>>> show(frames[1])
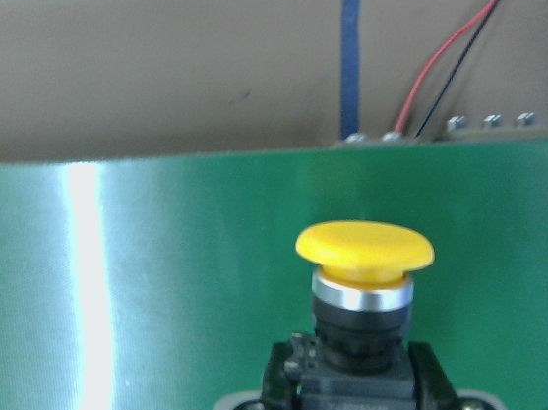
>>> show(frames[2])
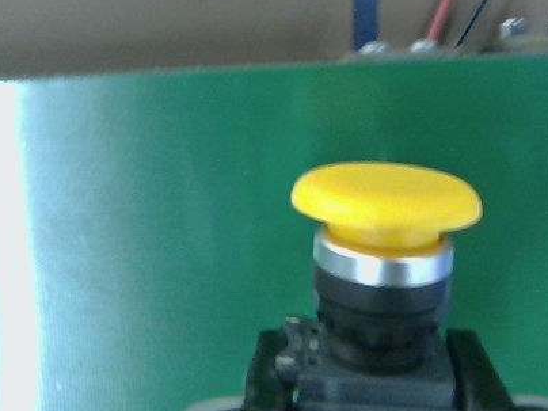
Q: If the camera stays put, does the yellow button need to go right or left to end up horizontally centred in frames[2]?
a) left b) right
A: a
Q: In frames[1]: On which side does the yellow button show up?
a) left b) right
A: b
